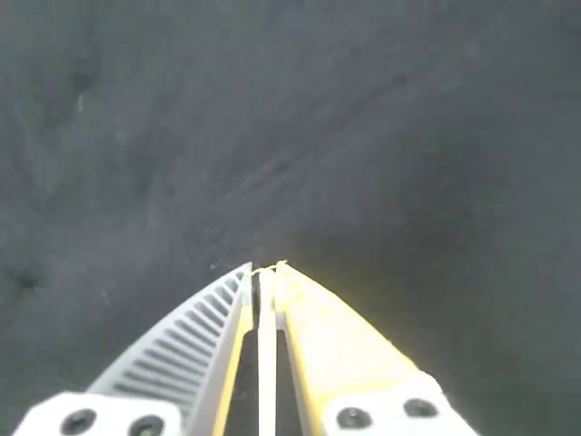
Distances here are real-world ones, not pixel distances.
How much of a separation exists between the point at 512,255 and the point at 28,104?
0.232 m

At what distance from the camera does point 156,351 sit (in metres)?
0.091

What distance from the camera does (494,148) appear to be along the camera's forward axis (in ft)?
0.658

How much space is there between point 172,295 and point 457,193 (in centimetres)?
14.3

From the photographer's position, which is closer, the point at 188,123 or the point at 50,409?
the point at 50,409

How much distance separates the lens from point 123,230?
0.567 feet

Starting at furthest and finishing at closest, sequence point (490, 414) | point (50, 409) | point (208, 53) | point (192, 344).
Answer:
point (490, 414) → point (208, 53) → point (192, 344) → point (50, 409)

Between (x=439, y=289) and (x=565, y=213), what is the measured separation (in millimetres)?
77

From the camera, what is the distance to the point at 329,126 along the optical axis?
7.16 inches

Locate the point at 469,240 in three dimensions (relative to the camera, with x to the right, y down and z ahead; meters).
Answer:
(0.095, 0.014, 0.208)

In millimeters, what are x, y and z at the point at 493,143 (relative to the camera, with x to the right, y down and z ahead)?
(102, -34, 200)

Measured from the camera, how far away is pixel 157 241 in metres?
0.177

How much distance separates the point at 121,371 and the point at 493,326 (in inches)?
7.73

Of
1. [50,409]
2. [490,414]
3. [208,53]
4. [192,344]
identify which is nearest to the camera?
[50,409]

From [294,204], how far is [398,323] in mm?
82

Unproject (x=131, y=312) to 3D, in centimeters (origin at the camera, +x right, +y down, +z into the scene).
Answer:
(-6.5, 4.4, 18.0)

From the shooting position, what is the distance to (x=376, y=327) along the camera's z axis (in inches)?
8.12

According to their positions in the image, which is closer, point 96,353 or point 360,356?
point 360,356

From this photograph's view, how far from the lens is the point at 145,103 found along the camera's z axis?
0.164 m

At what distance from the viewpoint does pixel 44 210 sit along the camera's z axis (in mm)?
165

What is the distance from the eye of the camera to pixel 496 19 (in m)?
0.187

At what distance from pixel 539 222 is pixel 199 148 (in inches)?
6.85

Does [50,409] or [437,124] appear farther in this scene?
[437,124]
